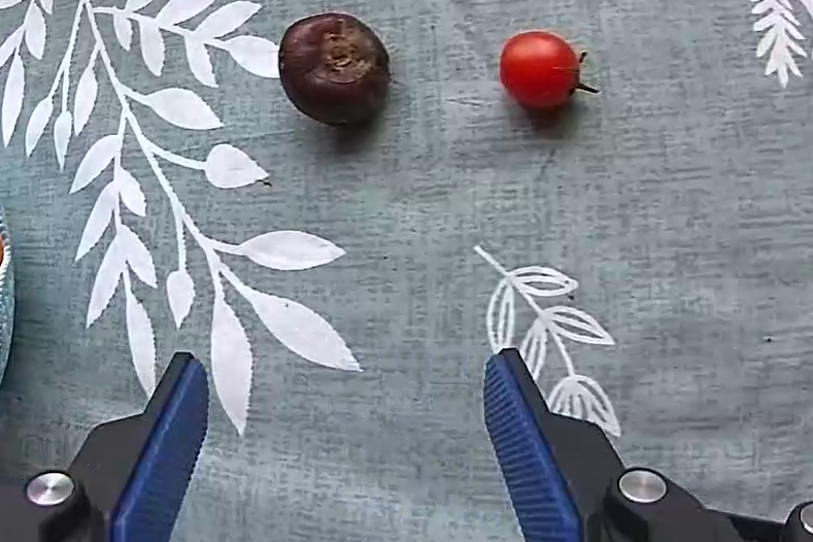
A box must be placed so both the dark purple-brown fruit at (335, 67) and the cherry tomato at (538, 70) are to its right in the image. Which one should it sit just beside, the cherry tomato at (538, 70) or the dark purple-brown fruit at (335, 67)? the dark purple-brown fruit
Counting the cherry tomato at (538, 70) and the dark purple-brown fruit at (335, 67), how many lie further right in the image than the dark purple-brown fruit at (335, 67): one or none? one
